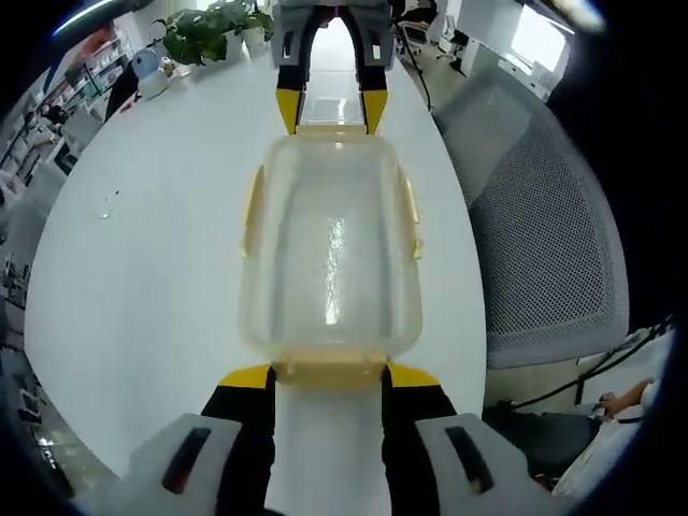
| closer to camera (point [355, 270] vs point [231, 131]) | point [355, 270] |
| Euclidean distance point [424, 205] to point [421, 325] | 0.142 m |
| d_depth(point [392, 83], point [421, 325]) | 0.194 m |
